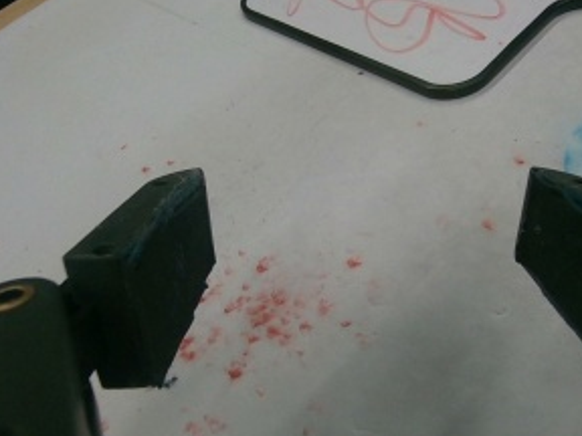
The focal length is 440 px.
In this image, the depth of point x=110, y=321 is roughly 78 millimetres.
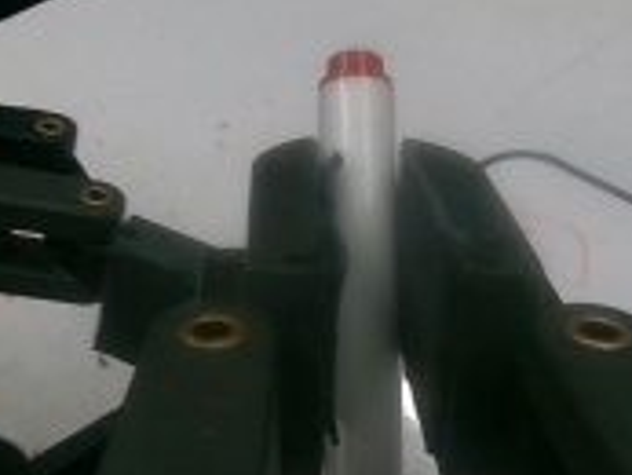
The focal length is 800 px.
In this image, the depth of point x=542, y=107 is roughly 309 millimetres.
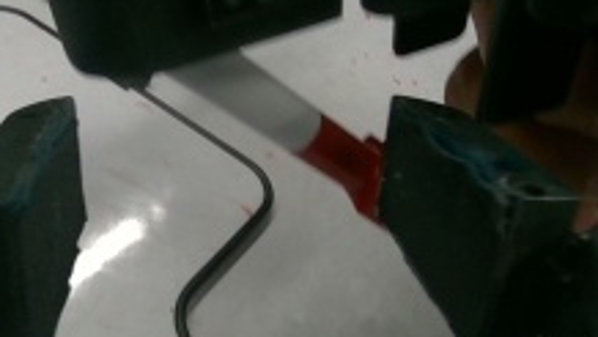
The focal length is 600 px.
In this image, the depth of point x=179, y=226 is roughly 201 millimetres.
